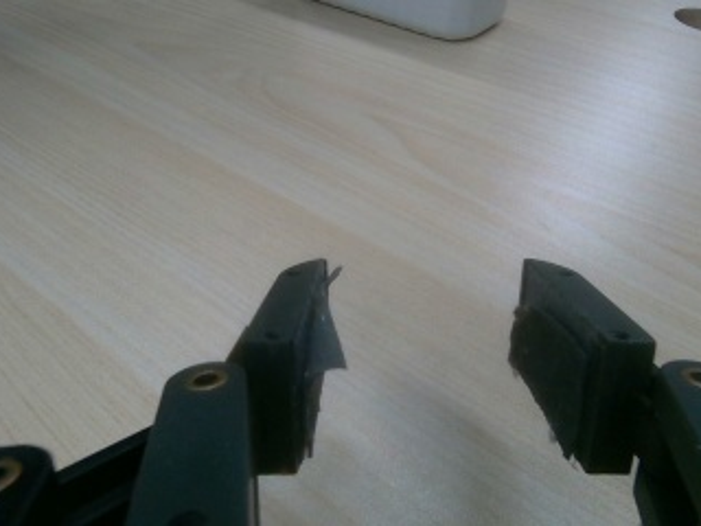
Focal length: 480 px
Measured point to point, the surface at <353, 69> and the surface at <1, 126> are 17.1 centimetres apart.
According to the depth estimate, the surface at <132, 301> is 15.7 centimetres from the camera.
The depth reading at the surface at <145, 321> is 15.2 centimetres.
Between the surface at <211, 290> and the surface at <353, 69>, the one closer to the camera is the surface at <211, 290>.
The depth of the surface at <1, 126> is 22.5 centimetres.
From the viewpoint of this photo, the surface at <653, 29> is 30.7 centimetres away.
